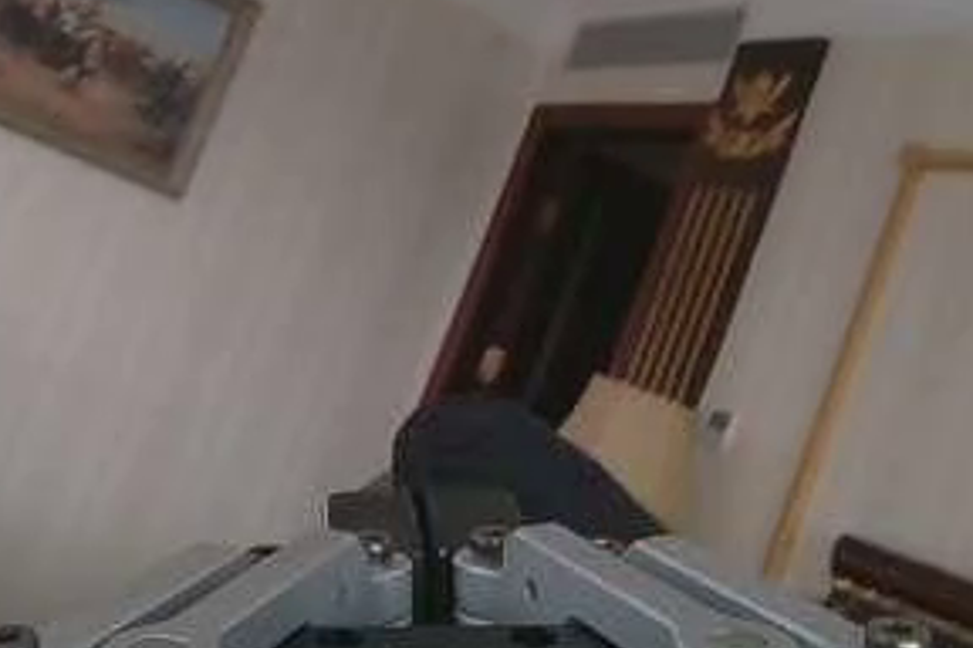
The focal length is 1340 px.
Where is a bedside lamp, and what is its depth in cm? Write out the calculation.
Pixel: (643, 433)
Opposite edges: (583, 396), (689, 475)
Size in pixels = sqrt((689 - 583)^2 + (475 - 396)^2) = 132 px
True size ≈ 27.1 cm
Distance from the camera = focal length * true size / size in pixels = 1340 * 27.1 / 132 = 275.1 cm
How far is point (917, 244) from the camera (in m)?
2.681
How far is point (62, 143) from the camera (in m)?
3.586
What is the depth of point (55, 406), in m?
3.634
